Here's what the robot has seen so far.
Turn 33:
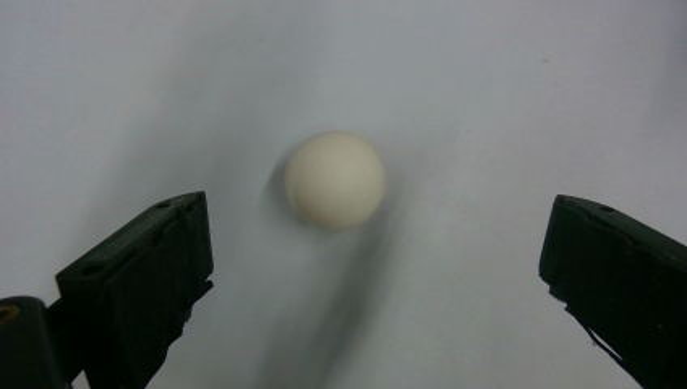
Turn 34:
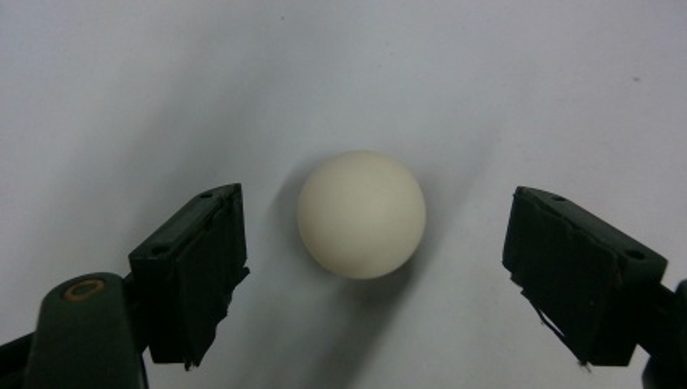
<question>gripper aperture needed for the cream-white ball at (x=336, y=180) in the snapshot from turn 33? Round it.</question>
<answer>4 cm or so.</answer>
